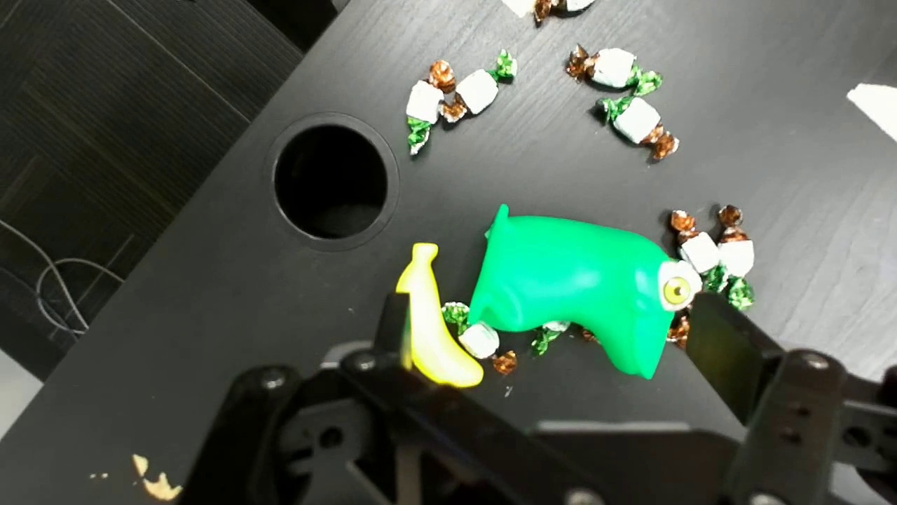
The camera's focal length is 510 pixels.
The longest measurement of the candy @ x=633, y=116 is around 2.1 in.
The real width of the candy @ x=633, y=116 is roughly 0.9 in.
